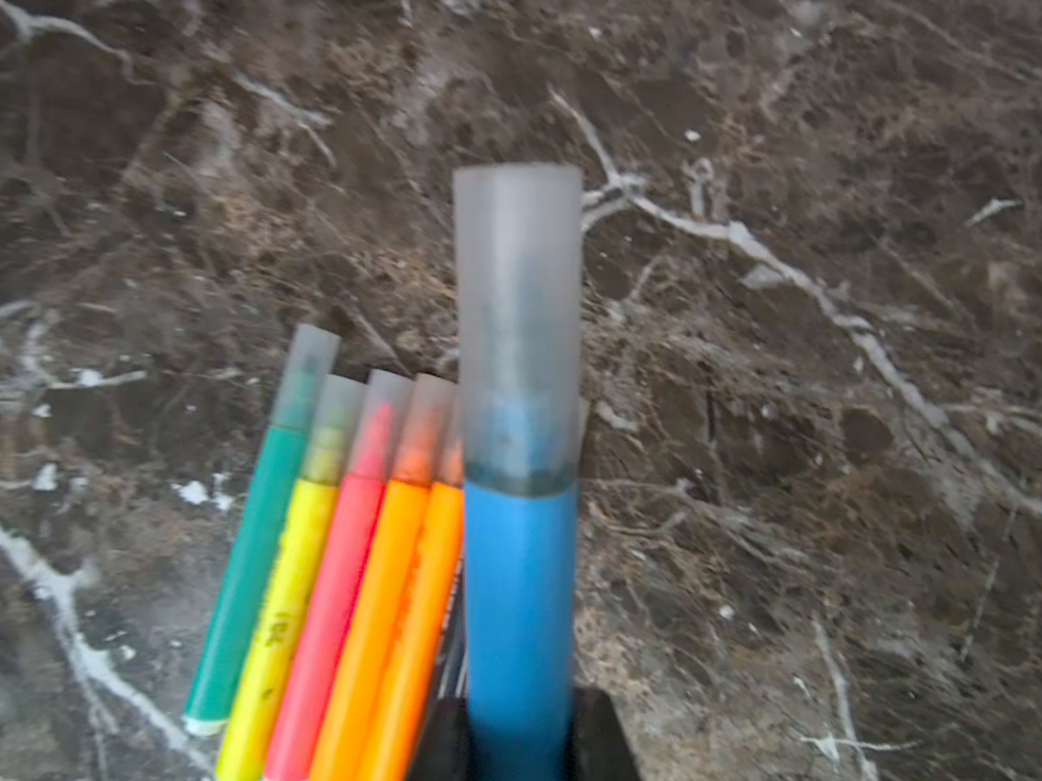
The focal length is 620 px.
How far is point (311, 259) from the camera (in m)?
0.24
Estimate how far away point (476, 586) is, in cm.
7.9
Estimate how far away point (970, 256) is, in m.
0.21
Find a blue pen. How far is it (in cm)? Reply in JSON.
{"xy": [515, 200], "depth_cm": 6.7}
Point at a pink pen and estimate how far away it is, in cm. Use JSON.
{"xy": [386, 390], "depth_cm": 21.6}
